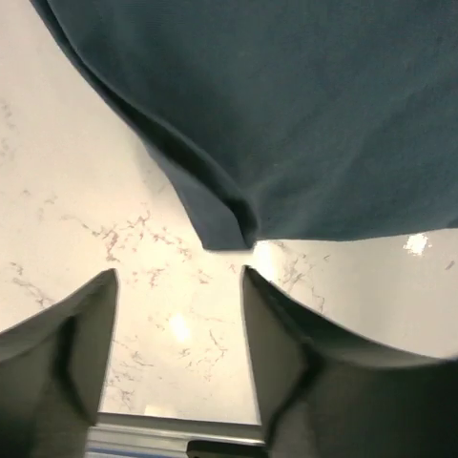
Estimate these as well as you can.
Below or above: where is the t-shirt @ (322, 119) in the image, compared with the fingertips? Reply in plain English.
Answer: The t-shirt @ (322, 119) appears above the fingertips in the image.
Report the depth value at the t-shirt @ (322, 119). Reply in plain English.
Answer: Depth: 14.2 cm.
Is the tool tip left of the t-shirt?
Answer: Yes
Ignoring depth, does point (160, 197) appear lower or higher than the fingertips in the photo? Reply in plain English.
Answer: In the photo, point (160, 197) appears higher than the fingertips.
